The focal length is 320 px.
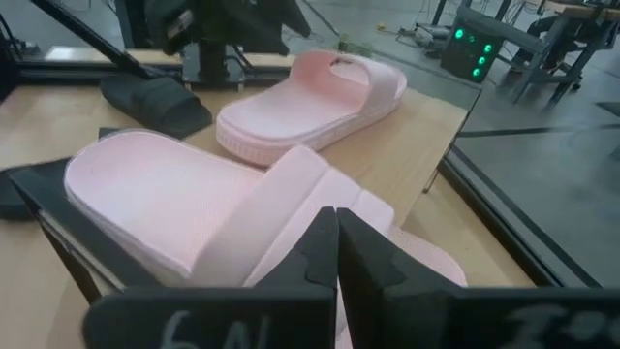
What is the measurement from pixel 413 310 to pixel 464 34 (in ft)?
12.28

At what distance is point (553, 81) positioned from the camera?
320.7 cm

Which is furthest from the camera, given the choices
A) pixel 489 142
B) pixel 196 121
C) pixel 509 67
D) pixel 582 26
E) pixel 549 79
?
pixel 509 67

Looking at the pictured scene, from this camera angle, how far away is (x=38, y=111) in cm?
52.8

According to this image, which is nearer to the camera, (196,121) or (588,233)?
(196,121)

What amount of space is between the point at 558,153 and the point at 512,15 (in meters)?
1.67

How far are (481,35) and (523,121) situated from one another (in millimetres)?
929

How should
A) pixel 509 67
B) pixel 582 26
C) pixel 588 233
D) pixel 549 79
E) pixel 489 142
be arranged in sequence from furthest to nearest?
1. pixel 509 67
2. pixel 549 79
3. pixel 582 26
4. pixel 489 142
5. pixel 588 233

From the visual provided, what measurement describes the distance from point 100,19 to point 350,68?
219.9 centimetres

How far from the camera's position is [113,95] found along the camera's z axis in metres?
0.55

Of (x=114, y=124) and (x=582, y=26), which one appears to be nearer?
(x=114, y=124)

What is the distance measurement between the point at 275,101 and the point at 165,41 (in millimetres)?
110

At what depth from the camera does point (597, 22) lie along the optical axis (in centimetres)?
274.1

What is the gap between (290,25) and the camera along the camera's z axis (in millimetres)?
323

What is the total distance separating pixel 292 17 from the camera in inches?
12.50

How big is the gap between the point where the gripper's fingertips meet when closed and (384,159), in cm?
19.6

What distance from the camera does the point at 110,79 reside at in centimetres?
58.3

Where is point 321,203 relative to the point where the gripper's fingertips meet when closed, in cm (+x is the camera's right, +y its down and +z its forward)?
(-0.5, -0.4, 4.6)

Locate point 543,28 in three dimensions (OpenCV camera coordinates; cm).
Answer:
(223.7, -138.3, 298.8)

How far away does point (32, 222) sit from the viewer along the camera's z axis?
362mm

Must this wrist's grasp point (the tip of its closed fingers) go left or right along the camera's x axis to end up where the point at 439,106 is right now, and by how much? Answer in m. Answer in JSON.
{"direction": "right", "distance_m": 0.154}

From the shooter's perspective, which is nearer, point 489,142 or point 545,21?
point 489,142

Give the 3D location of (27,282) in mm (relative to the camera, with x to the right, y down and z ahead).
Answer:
(-279, 108, 311)

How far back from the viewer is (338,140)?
30.3 centimetres

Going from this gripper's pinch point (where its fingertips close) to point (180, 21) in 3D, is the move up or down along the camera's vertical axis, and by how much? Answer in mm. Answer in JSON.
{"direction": "up", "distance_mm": 153}

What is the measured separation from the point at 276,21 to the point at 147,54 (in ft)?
1.83

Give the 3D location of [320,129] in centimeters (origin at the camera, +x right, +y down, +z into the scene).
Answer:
(0.9, -3.8, 27.3)
